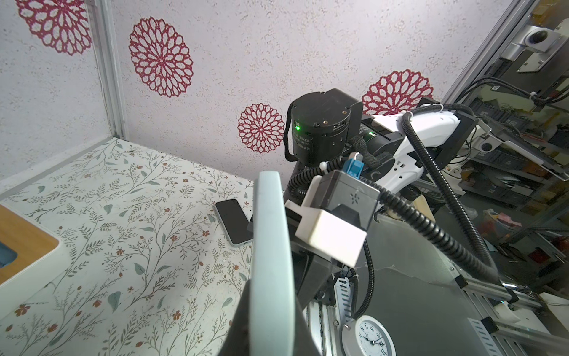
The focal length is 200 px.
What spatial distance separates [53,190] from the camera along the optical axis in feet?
1.635

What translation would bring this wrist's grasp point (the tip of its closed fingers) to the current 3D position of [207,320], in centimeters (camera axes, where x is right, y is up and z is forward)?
(-11.1, -20.3, 28.2)

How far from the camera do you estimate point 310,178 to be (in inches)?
8.58

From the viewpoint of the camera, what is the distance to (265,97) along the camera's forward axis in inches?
25.30

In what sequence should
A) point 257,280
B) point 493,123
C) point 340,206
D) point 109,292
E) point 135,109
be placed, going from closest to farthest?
point 257,280
point 340,206
point 109,292
point 493,123
point 135,109

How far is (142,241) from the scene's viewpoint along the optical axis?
45.9cm

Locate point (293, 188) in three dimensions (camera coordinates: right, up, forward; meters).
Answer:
(0.029, -0.013, 0.228)

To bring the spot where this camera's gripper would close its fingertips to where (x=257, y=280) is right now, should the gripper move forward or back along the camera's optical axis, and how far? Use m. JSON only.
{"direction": "back", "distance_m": 0.029}

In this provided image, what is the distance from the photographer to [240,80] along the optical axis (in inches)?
24.76

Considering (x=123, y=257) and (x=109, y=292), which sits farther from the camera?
(x=123, y=257)

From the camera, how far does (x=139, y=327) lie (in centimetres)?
34.3

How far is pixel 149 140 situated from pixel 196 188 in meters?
0.334

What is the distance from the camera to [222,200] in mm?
621

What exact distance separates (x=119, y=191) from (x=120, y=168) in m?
0.099

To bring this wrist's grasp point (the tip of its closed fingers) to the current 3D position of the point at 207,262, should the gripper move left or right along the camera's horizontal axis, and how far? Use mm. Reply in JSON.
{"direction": "left", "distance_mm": 138}

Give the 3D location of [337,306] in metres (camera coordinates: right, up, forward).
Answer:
(0.163, -0.280, 0.460)

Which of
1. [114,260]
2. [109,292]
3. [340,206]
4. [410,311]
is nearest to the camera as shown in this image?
[340,206]

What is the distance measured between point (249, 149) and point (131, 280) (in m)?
0.498

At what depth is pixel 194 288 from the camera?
41.3cm

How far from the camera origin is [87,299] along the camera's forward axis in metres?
0.353

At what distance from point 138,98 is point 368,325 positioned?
908 millimetres

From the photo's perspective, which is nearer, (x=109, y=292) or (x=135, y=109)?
(x=109, y=292)

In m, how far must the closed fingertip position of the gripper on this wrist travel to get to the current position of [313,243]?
0.033

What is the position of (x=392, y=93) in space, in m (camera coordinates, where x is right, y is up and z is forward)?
(0.366, 0.227, 0.580)

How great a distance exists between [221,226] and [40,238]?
0.338m
